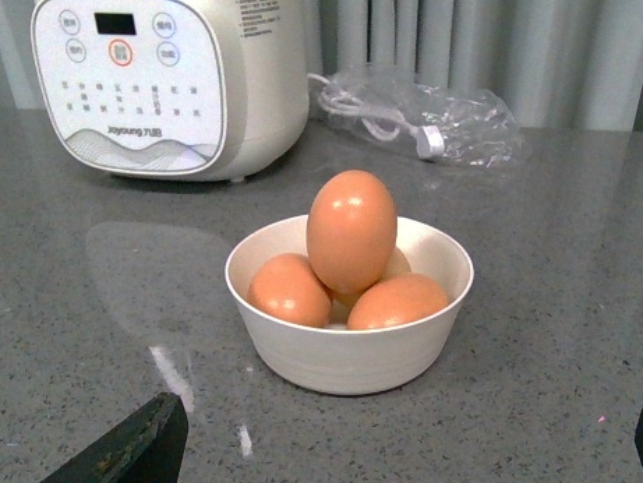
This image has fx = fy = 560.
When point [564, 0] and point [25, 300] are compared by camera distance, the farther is point [564, 0].
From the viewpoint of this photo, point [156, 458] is nine centimetres away.
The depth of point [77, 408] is twenty-five centimetres.
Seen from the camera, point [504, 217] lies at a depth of forty-four centimetres.
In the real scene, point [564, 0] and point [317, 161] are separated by thirty-four centimetres, point to point.
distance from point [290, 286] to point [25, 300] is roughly eighteen centimetres
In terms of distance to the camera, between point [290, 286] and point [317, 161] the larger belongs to point [317, 161].
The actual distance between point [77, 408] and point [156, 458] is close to nineteen centimetres.
